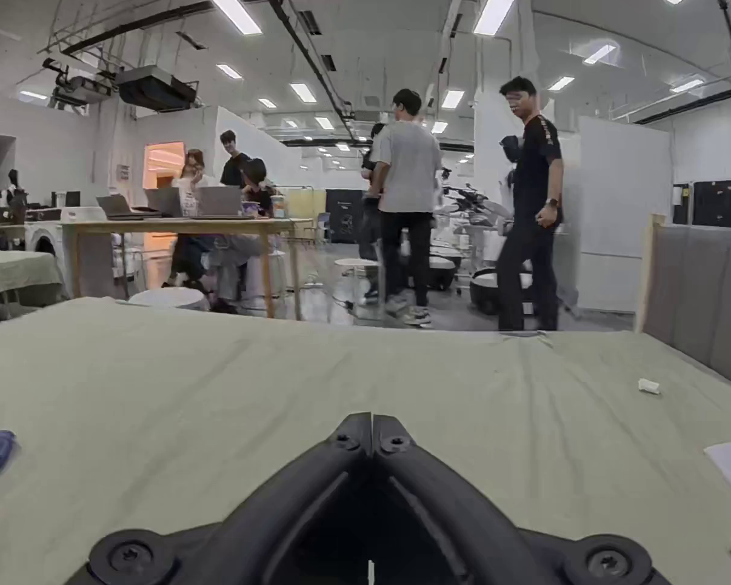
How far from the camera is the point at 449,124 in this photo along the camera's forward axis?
301.27 inches

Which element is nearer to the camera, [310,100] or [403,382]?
[403,382]

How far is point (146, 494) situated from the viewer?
1.000 ft

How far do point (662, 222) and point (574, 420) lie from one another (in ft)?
2.544

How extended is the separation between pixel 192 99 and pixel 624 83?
9.680 meters

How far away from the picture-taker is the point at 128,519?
0.261 meters

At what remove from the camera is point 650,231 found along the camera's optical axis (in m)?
0.821

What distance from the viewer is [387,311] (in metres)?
2.738

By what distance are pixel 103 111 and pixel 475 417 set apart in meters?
8.674

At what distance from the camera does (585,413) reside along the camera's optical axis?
49.3cm

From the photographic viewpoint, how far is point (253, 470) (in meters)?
0.383

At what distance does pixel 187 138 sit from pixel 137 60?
2.306 m

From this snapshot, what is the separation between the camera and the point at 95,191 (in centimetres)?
580.7

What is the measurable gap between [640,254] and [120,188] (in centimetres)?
890.0

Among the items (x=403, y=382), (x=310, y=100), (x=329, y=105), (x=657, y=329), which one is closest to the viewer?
(x=403, y=382)

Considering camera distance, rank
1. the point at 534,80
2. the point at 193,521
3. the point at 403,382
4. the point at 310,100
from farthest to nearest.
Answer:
the point at 310,100
the point at 534,80
the point at 403,382
the point at 193,521

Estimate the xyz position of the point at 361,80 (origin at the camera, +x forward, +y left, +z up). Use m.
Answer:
(7.744, 0.137, 5.424)

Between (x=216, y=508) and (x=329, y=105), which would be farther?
(x=329, y=105)

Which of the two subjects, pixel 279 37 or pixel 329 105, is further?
pixel 329 105

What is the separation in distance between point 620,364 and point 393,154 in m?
2.055

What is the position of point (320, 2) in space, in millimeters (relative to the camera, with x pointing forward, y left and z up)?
(5026, 932, 5545)

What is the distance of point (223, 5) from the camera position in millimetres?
2965

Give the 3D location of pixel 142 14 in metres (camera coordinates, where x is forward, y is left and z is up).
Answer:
(4.227, 4.405, 5.196)
